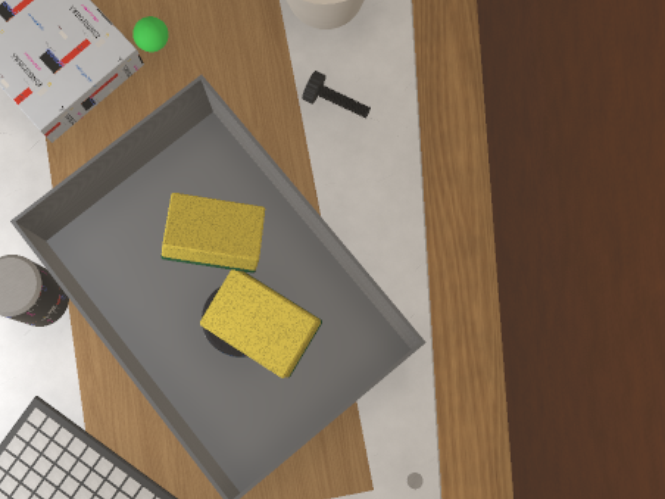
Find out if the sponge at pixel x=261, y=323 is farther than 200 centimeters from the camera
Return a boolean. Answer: False
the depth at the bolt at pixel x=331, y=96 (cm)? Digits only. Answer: 117.9
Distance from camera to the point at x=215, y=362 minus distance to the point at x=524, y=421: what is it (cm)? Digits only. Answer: -74.5
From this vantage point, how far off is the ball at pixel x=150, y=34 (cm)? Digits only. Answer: 117.3
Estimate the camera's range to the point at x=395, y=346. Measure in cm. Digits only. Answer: 114.8
